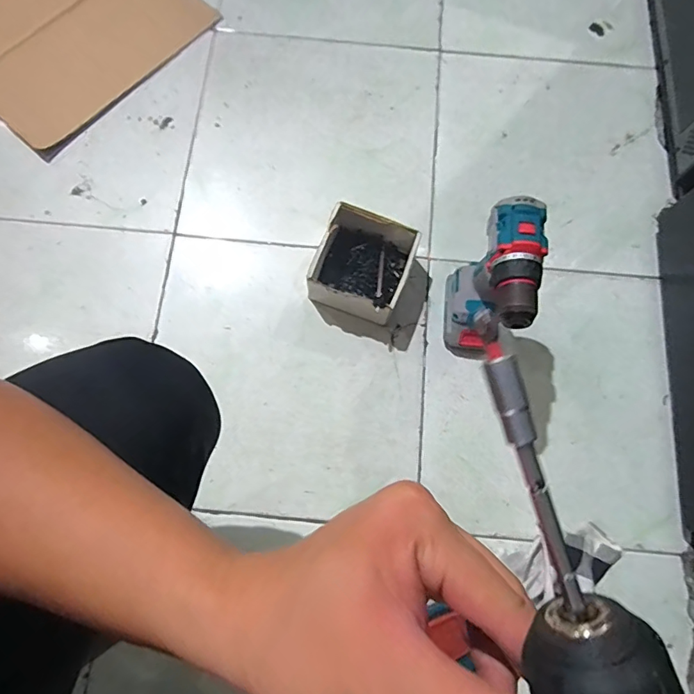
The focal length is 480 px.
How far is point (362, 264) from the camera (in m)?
0.662
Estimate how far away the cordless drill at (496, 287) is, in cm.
60.7
